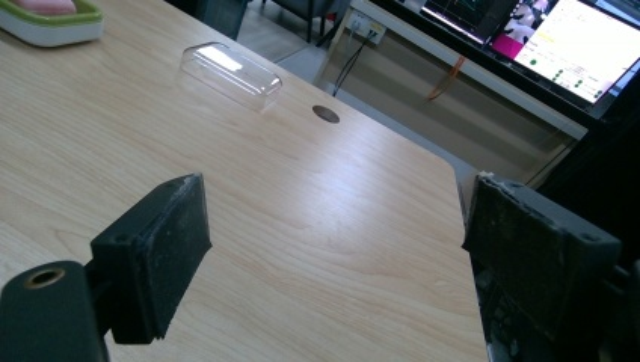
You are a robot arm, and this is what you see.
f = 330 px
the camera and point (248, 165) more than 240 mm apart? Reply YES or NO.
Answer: YES.
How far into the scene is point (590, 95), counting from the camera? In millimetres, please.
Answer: Roughly 1767 mm.
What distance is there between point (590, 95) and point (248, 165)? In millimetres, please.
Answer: It's about 2143 mm.
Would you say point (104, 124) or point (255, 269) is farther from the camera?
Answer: Point (104, 124) lies farther out.
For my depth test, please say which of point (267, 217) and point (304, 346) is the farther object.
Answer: The more distant is point (267, 217).
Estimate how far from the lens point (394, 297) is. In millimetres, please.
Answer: About 300 mm.
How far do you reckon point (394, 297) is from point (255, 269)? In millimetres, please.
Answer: roughly 130 mm
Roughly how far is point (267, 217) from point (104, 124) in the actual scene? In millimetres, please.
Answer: Close to 179 mm.
